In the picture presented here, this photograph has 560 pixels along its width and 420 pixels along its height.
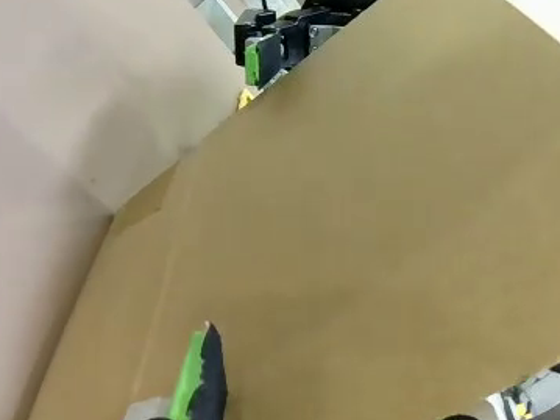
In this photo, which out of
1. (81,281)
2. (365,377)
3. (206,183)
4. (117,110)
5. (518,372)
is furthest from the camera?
(117,110)

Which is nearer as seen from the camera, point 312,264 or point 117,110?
point 312,264

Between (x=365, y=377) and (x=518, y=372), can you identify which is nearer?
(x=518, y=372)

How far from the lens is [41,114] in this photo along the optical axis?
1.167 feet

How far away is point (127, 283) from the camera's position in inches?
10.42

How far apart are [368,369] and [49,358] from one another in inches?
7.44

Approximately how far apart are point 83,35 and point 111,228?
211mm

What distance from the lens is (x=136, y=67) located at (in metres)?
0.507

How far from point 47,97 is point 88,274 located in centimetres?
13.8

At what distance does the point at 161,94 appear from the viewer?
1.716 feet

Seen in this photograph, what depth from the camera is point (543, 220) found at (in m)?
0.128

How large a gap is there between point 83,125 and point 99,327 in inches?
7.56

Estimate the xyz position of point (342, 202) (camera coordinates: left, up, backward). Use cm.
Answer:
(-2.1, 0.3, -18.9)

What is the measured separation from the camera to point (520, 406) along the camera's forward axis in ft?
3.819

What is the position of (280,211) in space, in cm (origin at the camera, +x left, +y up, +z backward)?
(0.0, -0.1, -21.2)

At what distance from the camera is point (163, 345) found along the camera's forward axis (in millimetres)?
204

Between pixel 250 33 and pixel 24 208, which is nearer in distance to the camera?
pixel 24 208

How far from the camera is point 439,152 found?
0.559ft

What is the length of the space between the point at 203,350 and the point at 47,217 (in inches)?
7.91

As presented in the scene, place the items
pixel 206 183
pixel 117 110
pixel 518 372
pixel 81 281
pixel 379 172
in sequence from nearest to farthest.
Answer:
pixel 518 372
pixel 379 172
pixel 206 183
pixel 81 281
pixel 117 110

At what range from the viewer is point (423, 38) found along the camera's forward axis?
8.57 inches

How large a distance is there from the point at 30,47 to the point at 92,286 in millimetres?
200

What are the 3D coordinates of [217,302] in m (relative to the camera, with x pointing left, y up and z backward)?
(0.022, -0.033, -0.202)
